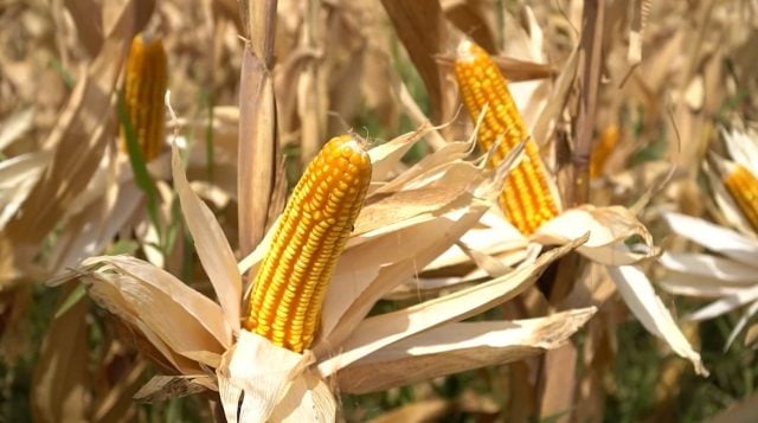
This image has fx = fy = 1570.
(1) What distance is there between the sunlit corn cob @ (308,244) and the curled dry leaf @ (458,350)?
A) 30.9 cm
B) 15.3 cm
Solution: B
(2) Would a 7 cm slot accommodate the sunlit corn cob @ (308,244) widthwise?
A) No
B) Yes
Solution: B
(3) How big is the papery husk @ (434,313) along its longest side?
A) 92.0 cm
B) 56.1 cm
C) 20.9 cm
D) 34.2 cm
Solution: C
